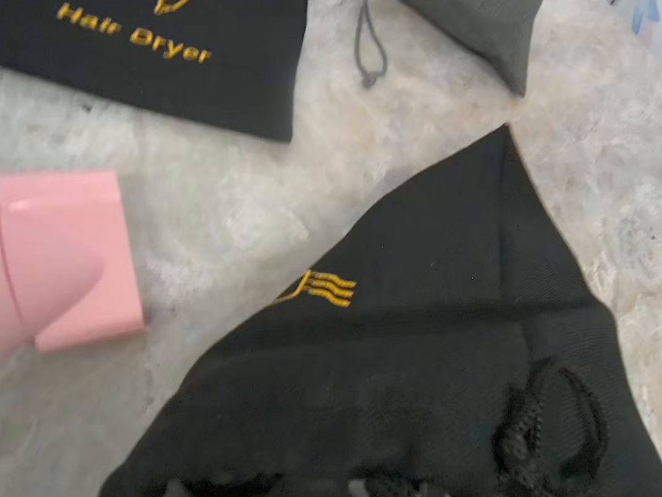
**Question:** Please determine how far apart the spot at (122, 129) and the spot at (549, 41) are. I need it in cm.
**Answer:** Roughly 47.1 cm.

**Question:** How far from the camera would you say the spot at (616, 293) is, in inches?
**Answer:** Roughly 11.8 in.

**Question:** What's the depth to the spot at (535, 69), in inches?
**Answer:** Roughly 17.3 in.

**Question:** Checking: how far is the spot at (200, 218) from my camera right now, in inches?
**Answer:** Roughly 10.3 in.

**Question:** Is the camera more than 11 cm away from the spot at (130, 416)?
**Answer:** Yes.

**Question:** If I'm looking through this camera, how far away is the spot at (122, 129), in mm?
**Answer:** Roughly 282 mm.

